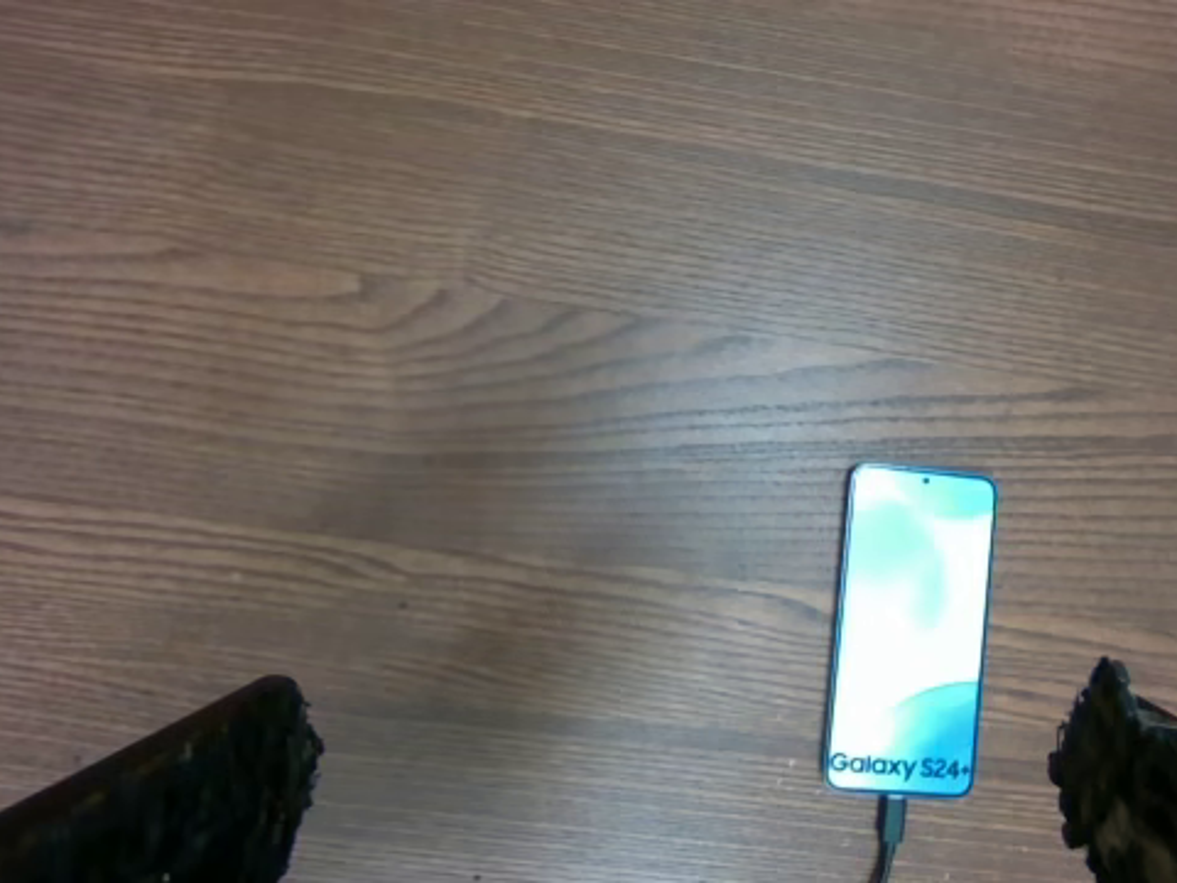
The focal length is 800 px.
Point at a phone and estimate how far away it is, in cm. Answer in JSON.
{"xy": [903, 724], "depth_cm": 38.6}
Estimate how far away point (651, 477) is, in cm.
38.6
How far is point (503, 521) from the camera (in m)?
0.377
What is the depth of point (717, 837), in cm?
38.1
